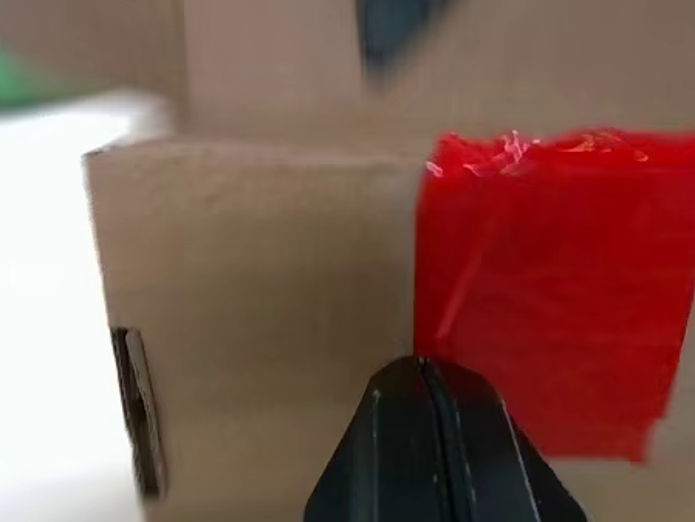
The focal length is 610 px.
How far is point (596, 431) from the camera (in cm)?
10.5
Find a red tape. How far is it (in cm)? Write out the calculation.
Pixel: (562, 274)
Endpoints: (416, 283), (692, 299)
Size in pixels = √((692 - 416)² + (299 - 283)²) = 276 px
True size ≈ 4.4 cm
Depth = focal length · true size / size in pixels = 610 · 4.4 / 276 = 9.7 cm
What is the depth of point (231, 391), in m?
0.100
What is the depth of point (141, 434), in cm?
10.4
